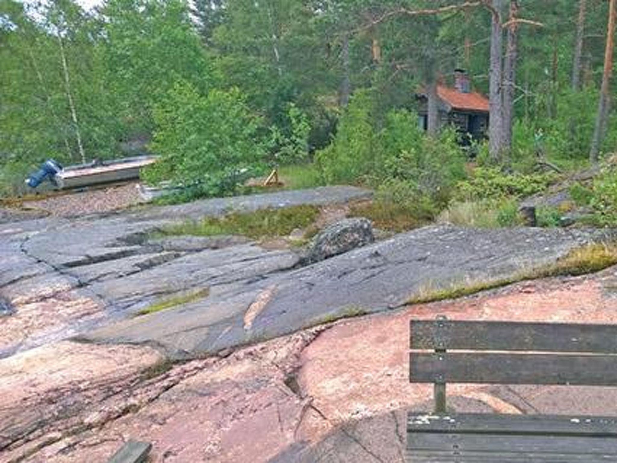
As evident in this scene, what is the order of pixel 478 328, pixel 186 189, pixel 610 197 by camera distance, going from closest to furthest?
pixel 478 328, pixel 610 197, pixel 186 189

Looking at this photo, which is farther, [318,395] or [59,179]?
[59,179]

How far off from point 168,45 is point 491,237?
2273 cm

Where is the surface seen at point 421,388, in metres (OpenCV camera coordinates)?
(0.82, 1.15, 4.02)

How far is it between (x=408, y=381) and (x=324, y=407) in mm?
662

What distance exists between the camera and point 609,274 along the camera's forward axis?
568 centimetres

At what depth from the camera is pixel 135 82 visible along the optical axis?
89.4 feet

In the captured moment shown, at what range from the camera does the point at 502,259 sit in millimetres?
6605

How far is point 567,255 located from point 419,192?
7111 millimetres

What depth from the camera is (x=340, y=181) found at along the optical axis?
58.3ft

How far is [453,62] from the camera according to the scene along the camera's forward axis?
3014cm

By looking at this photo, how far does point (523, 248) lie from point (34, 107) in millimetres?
24619

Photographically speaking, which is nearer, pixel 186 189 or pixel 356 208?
pixel 356 208

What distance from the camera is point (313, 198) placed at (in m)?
14.6

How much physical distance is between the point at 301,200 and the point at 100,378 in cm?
957

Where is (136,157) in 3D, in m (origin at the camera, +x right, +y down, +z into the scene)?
(-8.34, -3.61, 26.67)

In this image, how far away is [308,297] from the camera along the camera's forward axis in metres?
6.46

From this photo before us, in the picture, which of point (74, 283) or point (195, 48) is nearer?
point (74, 283)

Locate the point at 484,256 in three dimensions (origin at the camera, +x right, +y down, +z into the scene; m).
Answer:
(2.20, 0.32, 6.87)

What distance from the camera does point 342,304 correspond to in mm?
6012

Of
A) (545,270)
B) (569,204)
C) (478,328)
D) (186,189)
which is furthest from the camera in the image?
(186,189)

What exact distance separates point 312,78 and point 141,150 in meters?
10.1

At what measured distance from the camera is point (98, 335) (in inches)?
251
